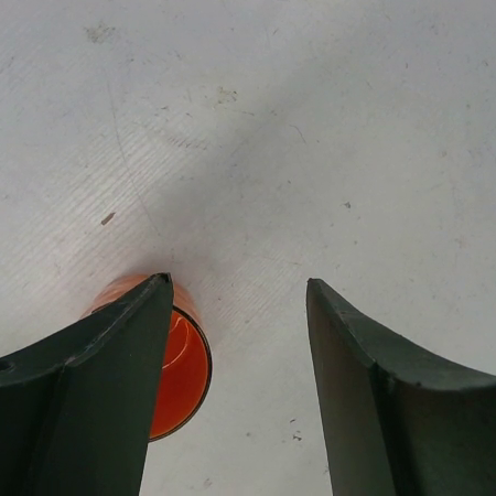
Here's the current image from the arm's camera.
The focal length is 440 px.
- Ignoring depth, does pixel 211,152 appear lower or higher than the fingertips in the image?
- higher
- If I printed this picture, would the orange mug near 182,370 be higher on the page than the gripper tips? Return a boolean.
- false
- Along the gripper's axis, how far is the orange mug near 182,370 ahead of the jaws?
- 1.2in
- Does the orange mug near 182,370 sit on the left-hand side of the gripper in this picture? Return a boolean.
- true
